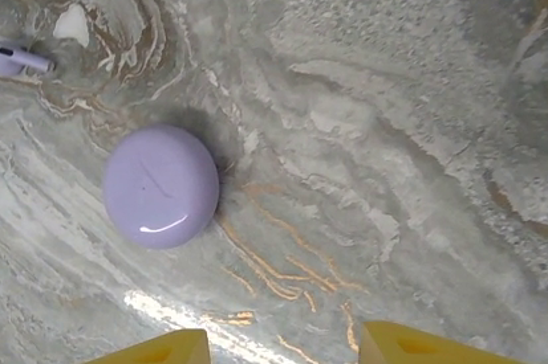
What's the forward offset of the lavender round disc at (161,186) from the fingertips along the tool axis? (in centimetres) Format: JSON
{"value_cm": 10.2}
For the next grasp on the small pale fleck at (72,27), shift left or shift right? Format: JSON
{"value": "left"}
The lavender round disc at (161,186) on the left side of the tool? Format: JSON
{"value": true}
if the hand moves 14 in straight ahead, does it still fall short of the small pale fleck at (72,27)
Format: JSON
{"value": false}
